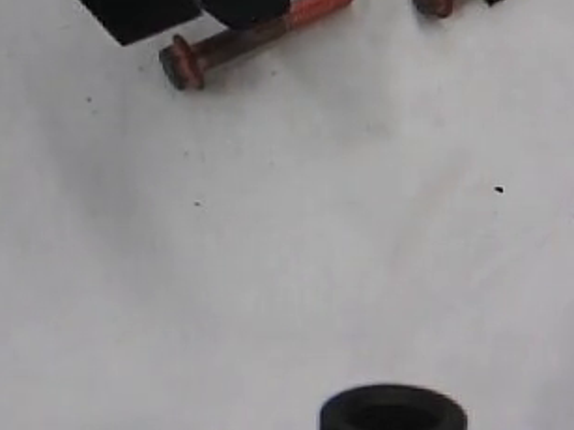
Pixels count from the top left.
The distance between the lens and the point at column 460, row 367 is 0.346 m.
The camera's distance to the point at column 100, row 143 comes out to 0.342 m.
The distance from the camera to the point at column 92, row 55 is 0.344 m.
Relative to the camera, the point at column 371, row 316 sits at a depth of 0.345 m.
